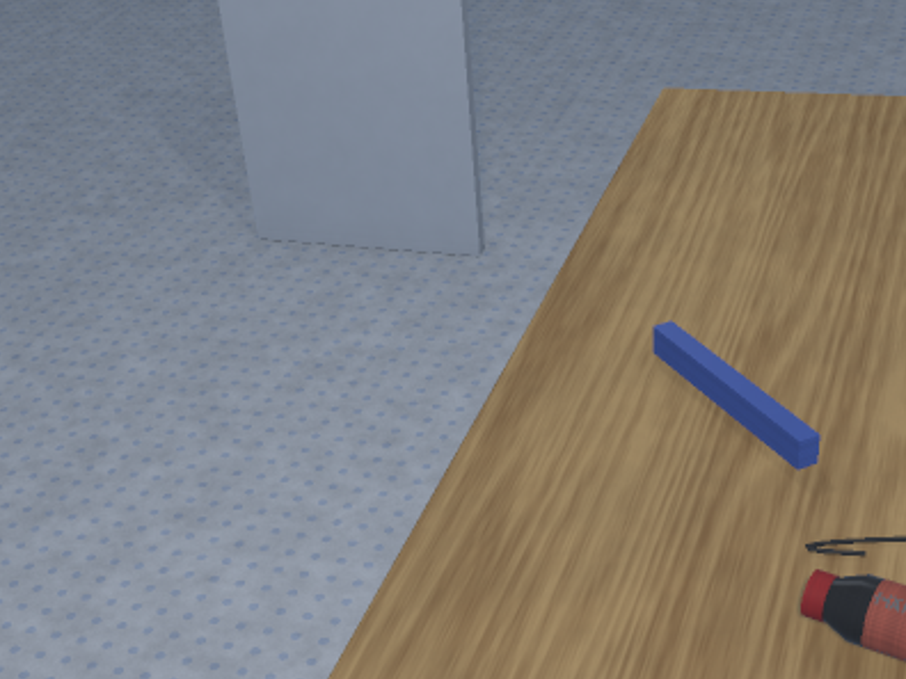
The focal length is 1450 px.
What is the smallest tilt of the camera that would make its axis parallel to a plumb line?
around 60 degrees

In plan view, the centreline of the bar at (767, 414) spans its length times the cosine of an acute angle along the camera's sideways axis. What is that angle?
around 65 degrees

